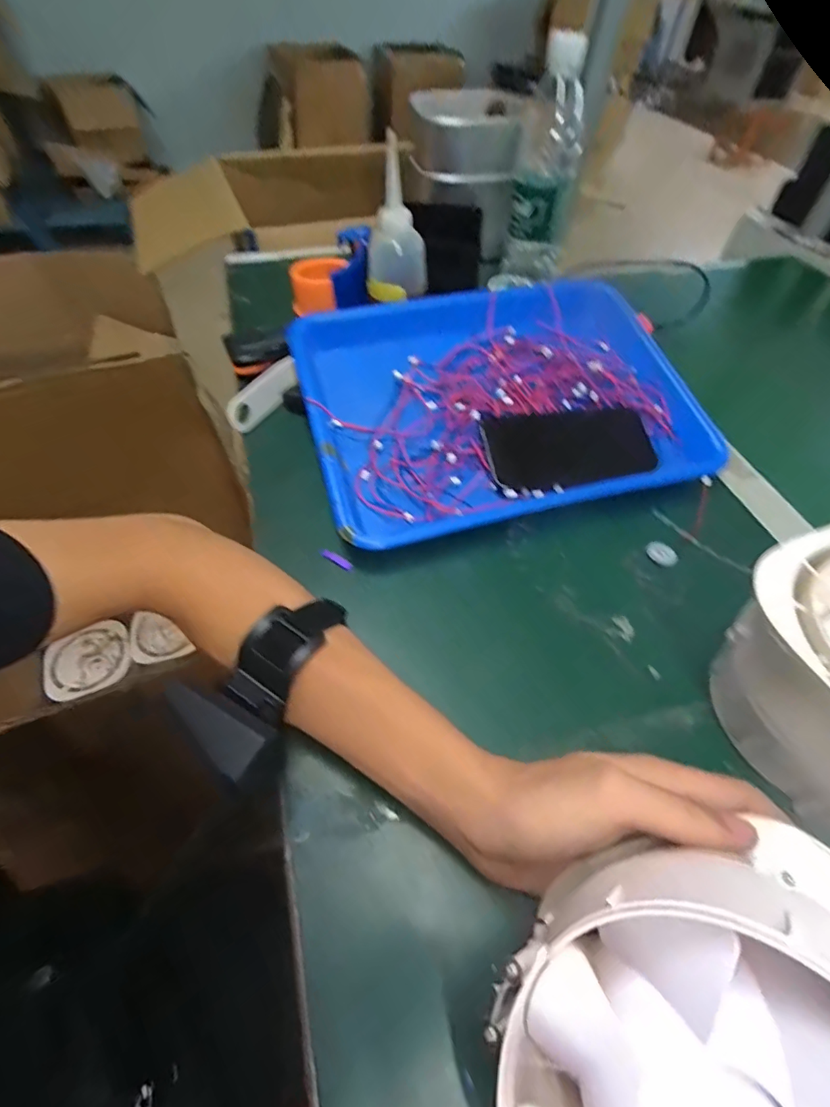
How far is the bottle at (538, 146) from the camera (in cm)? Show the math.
Opposite edges: (573, 31), (523, 283)
Actual span ≈ 28.9 cm
Span in pixels = √((573 - 523)² + (283 - 31)²) = 257 px
Focal length ≈ 490 px
Depth = focal length · actual span / span in pixels = 490 · 28.9 / 257 = 55.1 cm
